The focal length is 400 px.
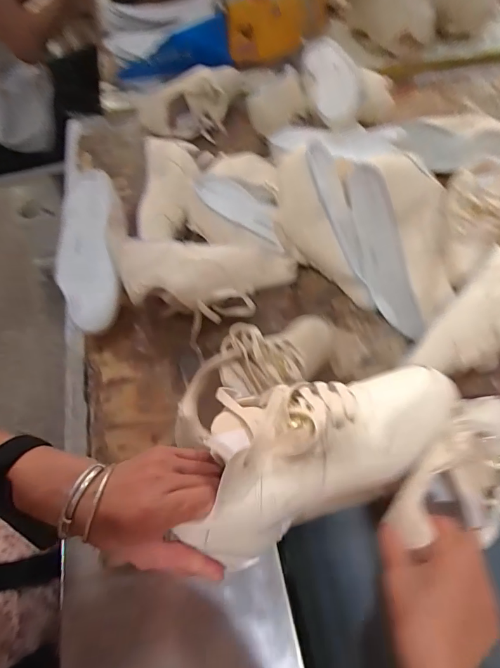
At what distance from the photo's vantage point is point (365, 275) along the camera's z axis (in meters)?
0.55

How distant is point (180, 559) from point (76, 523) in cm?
8.4

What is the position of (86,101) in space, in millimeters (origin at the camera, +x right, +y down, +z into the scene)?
(-474, -674, 1154)

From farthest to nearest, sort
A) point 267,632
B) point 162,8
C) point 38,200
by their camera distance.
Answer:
point 38,200 → point 162,8 → point 267,632

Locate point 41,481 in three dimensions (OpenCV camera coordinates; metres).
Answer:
(-0.165, 0.116, 0.314)

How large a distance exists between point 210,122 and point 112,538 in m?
0.78

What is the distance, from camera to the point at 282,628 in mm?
422

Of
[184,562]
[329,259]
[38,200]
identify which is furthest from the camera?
[38,200]

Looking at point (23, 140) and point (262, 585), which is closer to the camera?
point (262, 585)

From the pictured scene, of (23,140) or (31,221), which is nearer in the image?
(23,140)

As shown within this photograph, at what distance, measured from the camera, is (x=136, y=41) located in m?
0.93

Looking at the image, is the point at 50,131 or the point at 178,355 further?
the point at 50,131

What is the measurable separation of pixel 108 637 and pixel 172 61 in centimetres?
109.2

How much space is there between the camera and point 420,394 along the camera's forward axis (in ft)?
0.94

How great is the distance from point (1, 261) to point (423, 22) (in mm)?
1717

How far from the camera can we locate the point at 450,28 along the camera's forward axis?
98.2 cm

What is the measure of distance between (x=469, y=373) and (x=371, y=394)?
32.4 cm

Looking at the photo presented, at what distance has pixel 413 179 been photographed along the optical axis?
472 mm

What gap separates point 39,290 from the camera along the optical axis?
175.1 cm

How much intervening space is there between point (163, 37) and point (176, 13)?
14.5 cm

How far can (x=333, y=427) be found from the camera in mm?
286

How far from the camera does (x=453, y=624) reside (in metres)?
0.28

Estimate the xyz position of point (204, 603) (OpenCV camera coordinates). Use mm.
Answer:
(-52, 303, 447)
